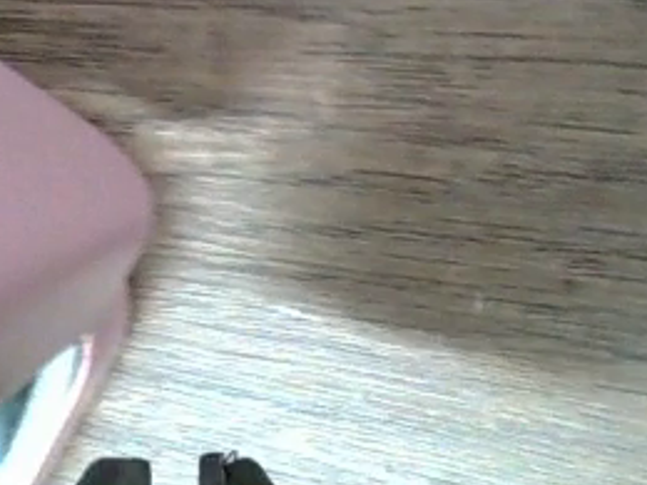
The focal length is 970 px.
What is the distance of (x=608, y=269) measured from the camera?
11.2cm

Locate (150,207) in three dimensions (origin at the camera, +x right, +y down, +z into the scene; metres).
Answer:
(-0.021, -0.004, 0.115)

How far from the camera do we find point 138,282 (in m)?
0.123

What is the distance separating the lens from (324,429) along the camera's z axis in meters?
0.125

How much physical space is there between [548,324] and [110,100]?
5.7 centimetres

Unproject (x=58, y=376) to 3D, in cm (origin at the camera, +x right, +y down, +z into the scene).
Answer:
(-3.4, 1.7, 12.3)

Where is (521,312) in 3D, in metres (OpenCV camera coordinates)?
(0.022, 0.008, 0.115)

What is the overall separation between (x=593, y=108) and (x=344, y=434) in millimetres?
49

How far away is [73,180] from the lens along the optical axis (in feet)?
0.324

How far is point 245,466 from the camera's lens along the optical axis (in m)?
0.091

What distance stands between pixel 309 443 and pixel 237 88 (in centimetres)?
4.6

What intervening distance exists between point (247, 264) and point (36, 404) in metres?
0.034

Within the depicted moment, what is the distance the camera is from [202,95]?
0.114 meters

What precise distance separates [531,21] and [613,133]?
0.048 ft

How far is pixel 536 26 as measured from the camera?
0.105 meters

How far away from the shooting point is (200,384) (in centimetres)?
12.6

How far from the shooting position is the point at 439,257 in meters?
0.115
